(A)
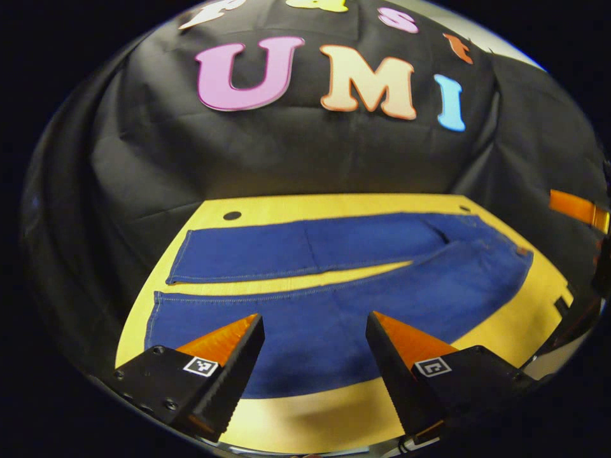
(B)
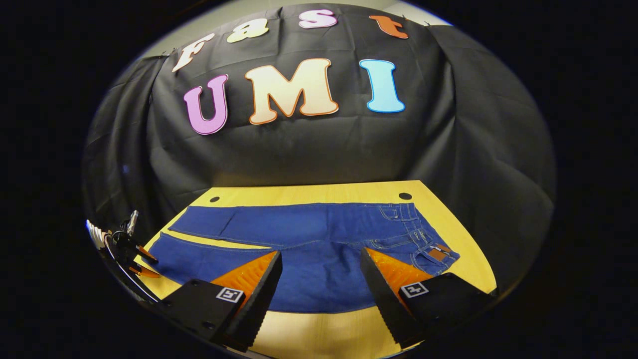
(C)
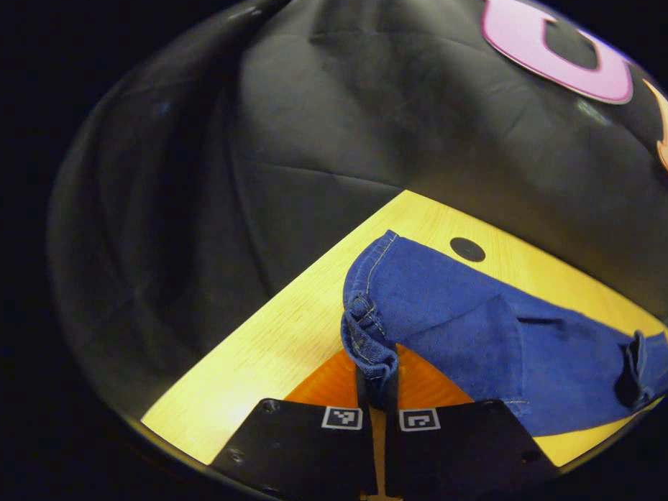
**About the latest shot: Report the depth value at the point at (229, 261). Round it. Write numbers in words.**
Fifty-four centimetres

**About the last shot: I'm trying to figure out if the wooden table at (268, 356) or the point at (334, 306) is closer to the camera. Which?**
The wooden table at (268, 356)

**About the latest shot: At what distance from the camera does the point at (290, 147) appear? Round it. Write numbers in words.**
Forty-two centimetres

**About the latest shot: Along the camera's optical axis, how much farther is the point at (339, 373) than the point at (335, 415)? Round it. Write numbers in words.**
Four centimetres

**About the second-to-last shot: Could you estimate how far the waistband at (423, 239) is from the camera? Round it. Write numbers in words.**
Thirty-three centimetres

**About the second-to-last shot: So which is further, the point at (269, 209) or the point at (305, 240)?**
The point at (269, 209)

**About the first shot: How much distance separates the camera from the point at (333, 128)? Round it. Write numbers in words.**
Forty-nine centimetres

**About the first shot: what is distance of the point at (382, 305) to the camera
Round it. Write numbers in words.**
Twenty-six centimetres

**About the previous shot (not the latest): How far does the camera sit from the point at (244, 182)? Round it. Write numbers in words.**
Seventy-eight centimetres

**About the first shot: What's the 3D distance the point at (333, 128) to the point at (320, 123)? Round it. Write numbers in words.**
Four centimetres

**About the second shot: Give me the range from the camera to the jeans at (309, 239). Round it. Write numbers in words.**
Forty-one centimetres

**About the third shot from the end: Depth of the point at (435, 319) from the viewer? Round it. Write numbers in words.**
Twenty-two centimetres

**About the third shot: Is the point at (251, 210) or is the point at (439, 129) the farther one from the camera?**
The point at (251, 210)

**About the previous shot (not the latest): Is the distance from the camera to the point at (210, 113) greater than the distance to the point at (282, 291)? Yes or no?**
Yes

